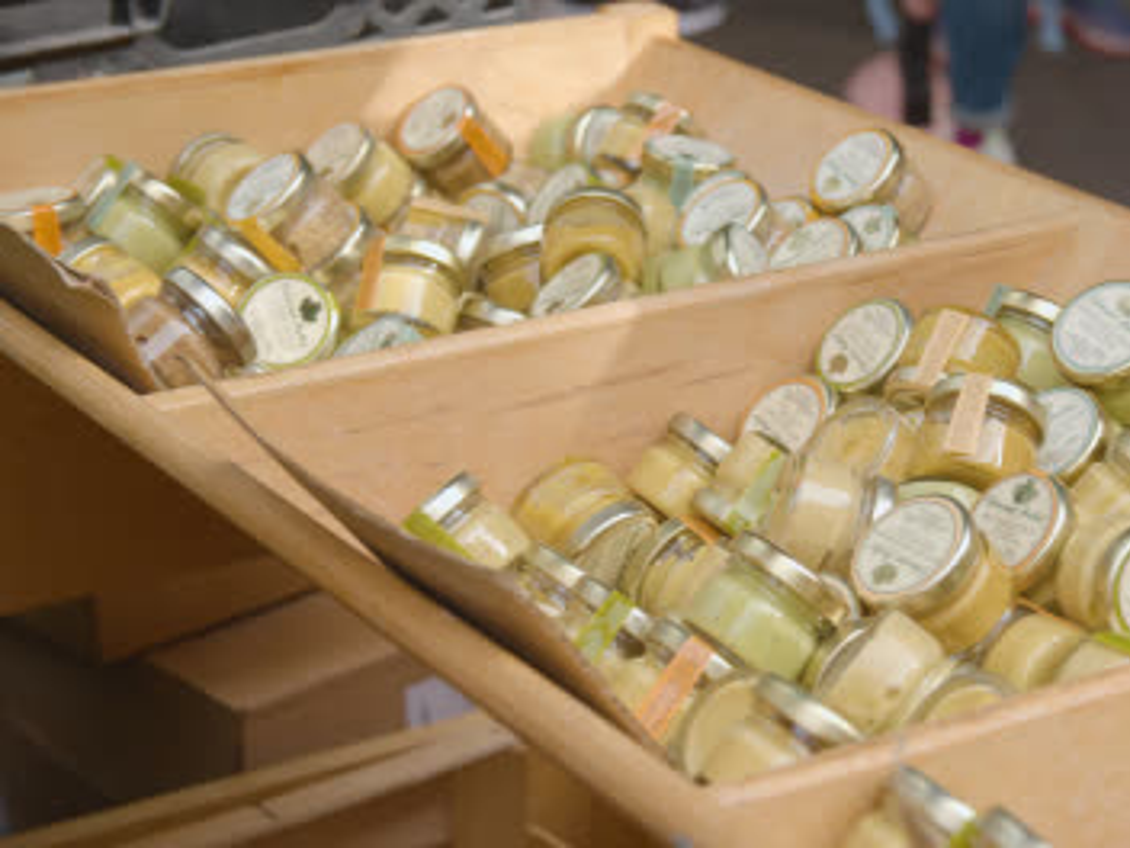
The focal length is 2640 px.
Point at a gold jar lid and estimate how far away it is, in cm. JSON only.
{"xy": [916, 557], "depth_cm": 107.8}
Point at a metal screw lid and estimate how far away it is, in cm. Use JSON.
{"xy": [807, 714], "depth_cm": 94.2}
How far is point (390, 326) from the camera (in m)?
1.276
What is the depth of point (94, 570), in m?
1.259
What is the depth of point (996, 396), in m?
1.179
